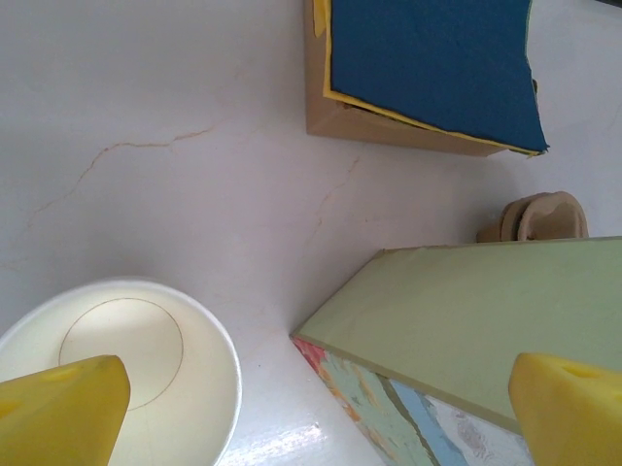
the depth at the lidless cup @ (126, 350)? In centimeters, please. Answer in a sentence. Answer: The camera is separated from the lidless cup @ (126, 350) by 21.2 cm.
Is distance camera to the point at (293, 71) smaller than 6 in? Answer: No
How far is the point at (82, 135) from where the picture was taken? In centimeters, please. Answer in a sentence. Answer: Measured from the camera, the point at (82, 135) is 23.8 cm away.
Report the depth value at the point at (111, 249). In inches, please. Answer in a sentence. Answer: The distance between the lens and the point at (111, 249) is 9.4 in.
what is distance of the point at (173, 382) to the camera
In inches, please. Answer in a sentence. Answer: Looking through the camera, the point at (173, 382) is about 8.5 in away.
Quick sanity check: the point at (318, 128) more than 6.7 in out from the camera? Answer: Yes
